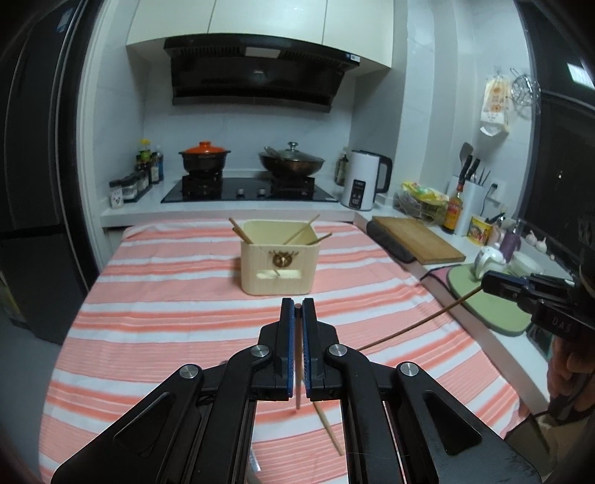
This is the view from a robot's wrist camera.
If I'm looking through this camera, how far away is pixel (330, 201)?
a: 157.6 inches
b: 77.9 inches
c: 38.5 inches
d: 19.1 inches
c: 38.5 inches

How far is it from the striped bench at (167, 328) over to pixel (459, 193)?
a: 24.2 inches
b: 42.5 inches
b: 42.5 inches

Could you check which is nearer to the camera, the striped bench at (167, 328) or the cream holder at (280, 268)?
a: the cream holder
b: the striped bench
b: the striped bench

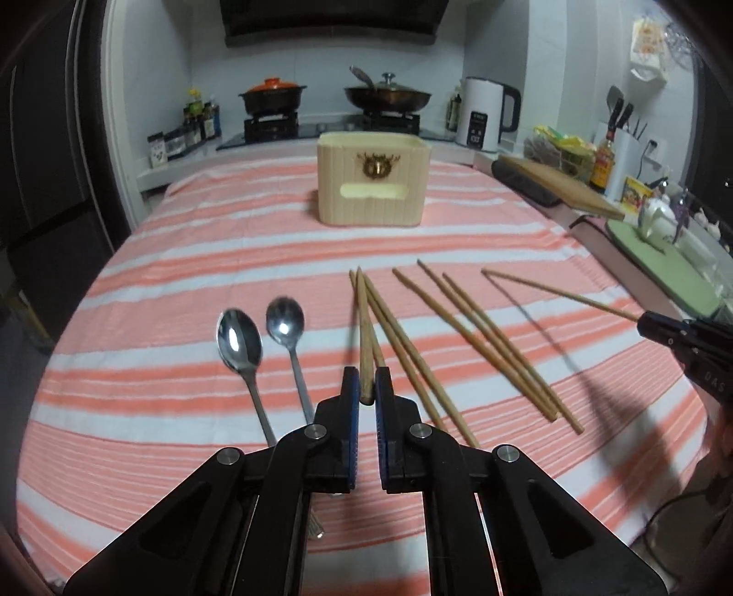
If I'm looking through this camera, how far away is the cream utensil holder at (374, 184)?
a: 14.6 inches
b: 9.4 inches
a: 14.6 inches

How far is it from the wooden chopstick at (365, 335) over to the cream utensil holder at (374, 184)?
a: 4.5 inches
b: 6.4 inches
c: 9.0 inches
c: 9.0 inches

Could you check which is nearer to the camera, the wooden chopstick at (365, 335) or pixel (144, 147)?
a: pixel (144, 147)
b: the wooden chopstick at (365, 335)
b: the wooden chopstick at (365, 335)

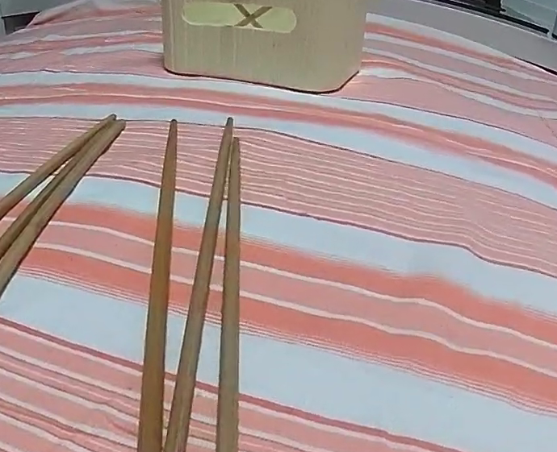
If I'm looking through this camera, how far away is pixel (98, 354)?
a: 5.9 inches
b: 3.5 inches
a: 5.9 inches

How far is it from the wooden utensil box at (268, 22) over to pixel (62, 310)?
a: 11.5 inches
b: 8.0 inches
a: 11.5 inches

Could you check which is nearer to the camera, pixel (374, 212) or the wooden utensil box at (268, 22)?
a: the wooden utensil box at (268, 22)
b: pixel (374, 212)
b: pixel (374, 212)

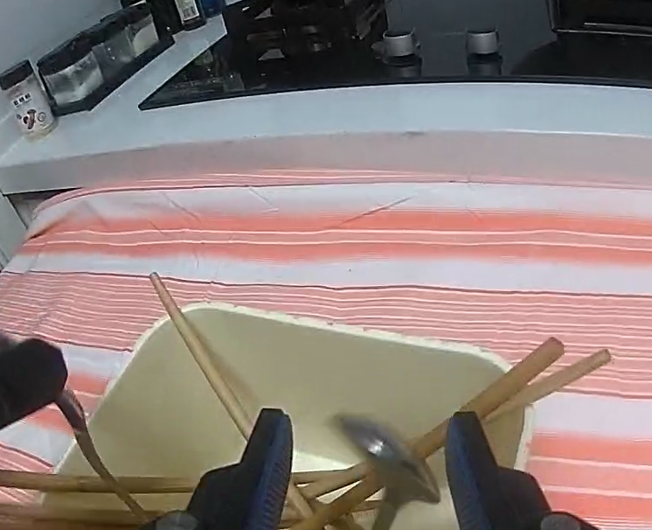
If I'm looking through this camera, how far away is the cream rectangular bin at (166, 376)?
a: 17.1 inches
b: 8.8 inches
c: 33.1 inches
b: 8.8 inches

How far is it from pixel (398, 403) over to the cream rectangular bin at (166, 376)?
a: 8.6 inches
b: 3.9 inches
c: 1.8 inches
b: 3.9 inches

Could you check which is nearer to the camera, pixel (511, 262) or pixel (331, 122)?
a: pixel (511, 262)
b: pixel (331, 122)
a: pixel (511, 262)

